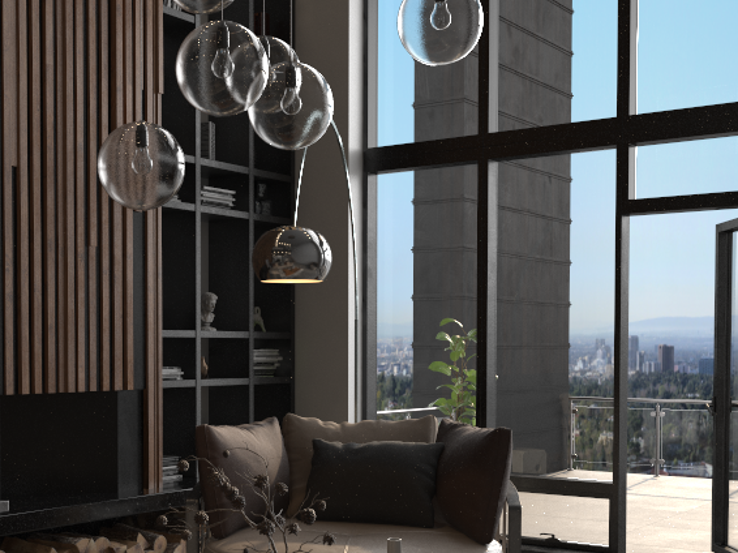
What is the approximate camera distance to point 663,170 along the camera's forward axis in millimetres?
6577

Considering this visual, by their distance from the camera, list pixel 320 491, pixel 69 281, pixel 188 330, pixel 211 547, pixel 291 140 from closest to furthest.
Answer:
pixel 291 140 → pixel 211 547 → pixel 320 491 → pixel 69 281 → pixel 188 330

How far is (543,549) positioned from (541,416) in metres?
0.79

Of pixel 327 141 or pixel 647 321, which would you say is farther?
pixel 647 321

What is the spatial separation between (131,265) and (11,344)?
91cm

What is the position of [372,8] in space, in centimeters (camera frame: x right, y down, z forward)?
(1, -172, 761)

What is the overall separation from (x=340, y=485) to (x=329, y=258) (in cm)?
128

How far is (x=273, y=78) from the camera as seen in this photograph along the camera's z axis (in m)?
3.14

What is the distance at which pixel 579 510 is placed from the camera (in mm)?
6678

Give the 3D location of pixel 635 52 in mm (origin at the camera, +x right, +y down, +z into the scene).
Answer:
(1476, -1233, 6686)

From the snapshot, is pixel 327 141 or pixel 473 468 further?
pixel 327 141

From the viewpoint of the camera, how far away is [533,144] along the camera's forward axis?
6885mm

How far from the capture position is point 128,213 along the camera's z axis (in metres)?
6.01

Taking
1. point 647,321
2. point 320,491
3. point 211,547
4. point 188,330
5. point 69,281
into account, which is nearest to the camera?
point 211,547

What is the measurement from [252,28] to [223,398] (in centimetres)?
233

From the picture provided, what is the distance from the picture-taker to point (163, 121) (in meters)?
6.91

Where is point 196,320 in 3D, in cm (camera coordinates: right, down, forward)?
(-102, 26, 670)

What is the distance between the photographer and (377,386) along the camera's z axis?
24.6 ft

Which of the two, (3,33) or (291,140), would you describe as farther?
(3,33)

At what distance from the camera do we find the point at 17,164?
213 inches

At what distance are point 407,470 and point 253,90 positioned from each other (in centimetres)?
269

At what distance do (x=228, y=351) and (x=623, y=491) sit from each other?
8.34ft

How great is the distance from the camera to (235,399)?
282 inches
